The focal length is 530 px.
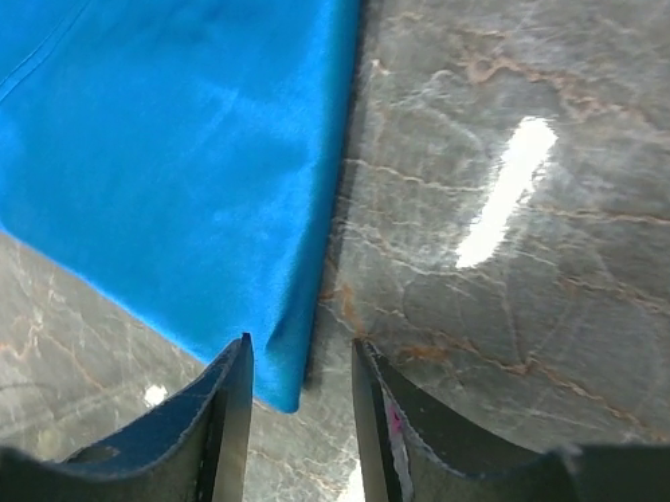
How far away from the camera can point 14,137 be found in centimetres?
22.7

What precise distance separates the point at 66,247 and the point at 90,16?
91 millimetres

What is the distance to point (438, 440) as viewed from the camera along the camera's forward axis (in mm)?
78

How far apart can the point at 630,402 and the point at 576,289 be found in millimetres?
26

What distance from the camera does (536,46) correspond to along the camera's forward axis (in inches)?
4.42

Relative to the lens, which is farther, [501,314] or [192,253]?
[192,253]

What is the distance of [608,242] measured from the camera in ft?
0.36

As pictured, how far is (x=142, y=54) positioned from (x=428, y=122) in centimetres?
11.1

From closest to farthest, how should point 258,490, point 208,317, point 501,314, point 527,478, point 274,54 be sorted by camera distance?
point 527,478 < point 501,314 < point 274,54 < point 208,317 < point 258,490

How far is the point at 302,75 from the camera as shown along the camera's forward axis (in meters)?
0.14

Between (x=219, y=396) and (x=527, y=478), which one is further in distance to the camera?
(x=219, y=396)

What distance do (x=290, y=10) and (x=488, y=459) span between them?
0.12m

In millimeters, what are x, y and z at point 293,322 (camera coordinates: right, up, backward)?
(-12, -21, -154)

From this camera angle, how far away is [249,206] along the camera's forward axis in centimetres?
15.9

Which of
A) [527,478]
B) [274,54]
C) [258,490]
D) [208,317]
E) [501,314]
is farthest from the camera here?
[258,490]

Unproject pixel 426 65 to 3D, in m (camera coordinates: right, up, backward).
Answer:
(0.021, 0.044, -0.127)

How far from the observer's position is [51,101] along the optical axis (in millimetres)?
216

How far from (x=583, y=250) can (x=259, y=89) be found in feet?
0.31

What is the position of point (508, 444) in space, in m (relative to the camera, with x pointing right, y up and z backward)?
(0.025, -0.028, -0.076)

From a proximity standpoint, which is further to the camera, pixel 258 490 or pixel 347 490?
pixel 258 490

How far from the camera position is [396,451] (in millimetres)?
80

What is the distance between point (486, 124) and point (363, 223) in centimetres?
4.1

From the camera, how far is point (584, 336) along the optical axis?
115 mm
